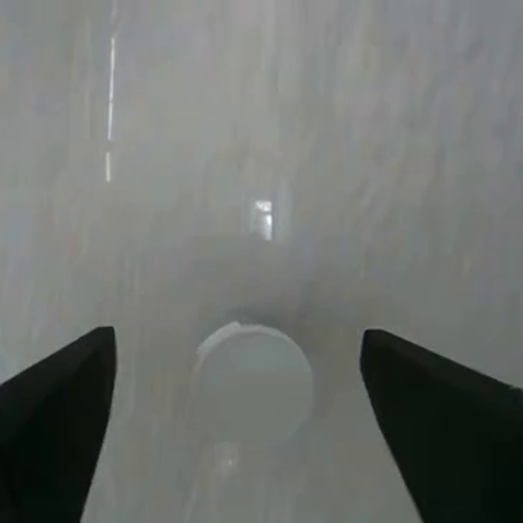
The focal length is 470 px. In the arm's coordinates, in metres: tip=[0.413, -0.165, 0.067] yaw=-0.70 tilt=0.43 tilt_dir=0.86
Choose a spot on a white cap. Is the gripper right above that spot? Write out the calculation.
White cap: at (253, 374)
Going straight down, the gripper lands at: (242, 347)
Error right in the picture ~ 0.002 m
Error up in the picture ~ -0.005 m
Picture right, in the arm's axes = (cos(yaw), sin(yaw)) = (cos(-0.70), sin(-0.70)) = (0.765, -0.644)
Picture up, in the arm's axes = (-sin(yaw), cos(yaw)) = (0.644, 0.765)
Move = error right * picture right + error up * picture up = 0.002 * (0.765, -0.644) + (-0.005) * (0.644, 0.765) = (-0.002, -0.005) m
New position = tip + move = (0.413, -0.165) + (-0.002, -0.005) = (0.411, -0.170) m
Length of the move = sqrt((-0.002)**2 + (-0.005)**2) = 0.005 m
Lined up (within 0.02 m)? 0.005 < 0.02, so yes
